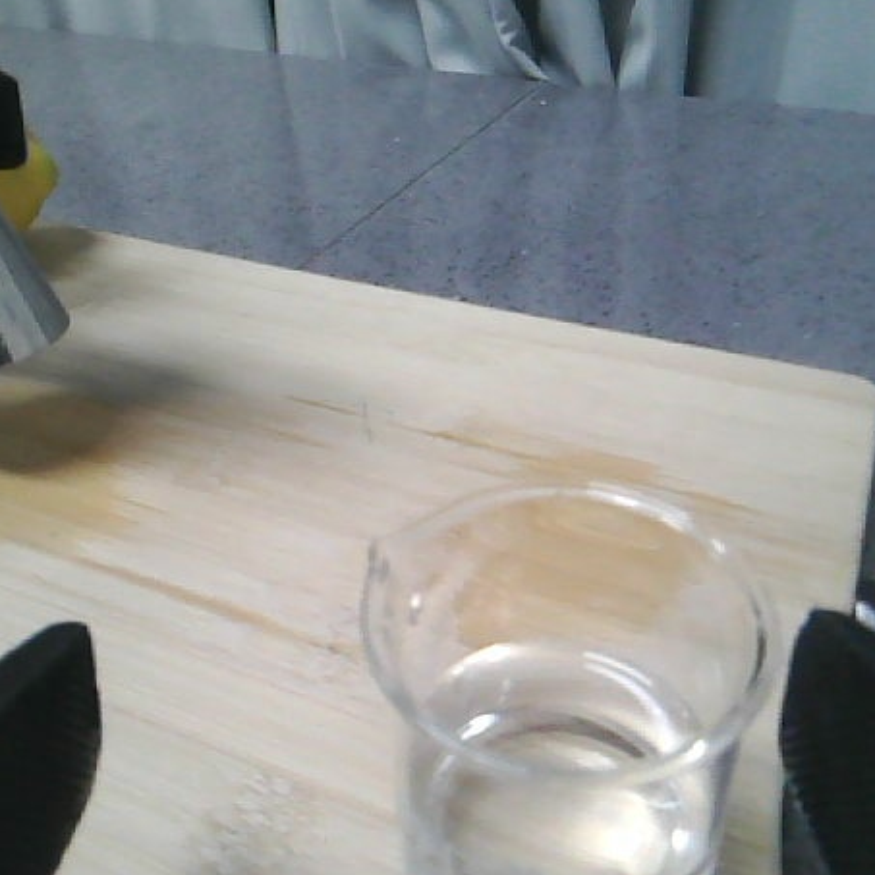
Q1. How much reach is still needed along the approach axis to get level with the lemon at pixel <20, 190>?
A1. 23.4 centimeters

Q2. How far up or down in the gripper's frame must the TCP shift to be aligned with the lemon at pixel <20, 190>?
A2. Up by 3.2 centimeters

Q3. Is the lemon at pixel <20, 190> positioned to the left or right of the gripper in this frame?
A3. Left

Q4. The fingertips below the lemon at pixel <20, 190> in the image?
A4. Yes

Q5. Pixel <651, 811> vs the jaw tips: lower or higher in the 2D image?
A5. Lower

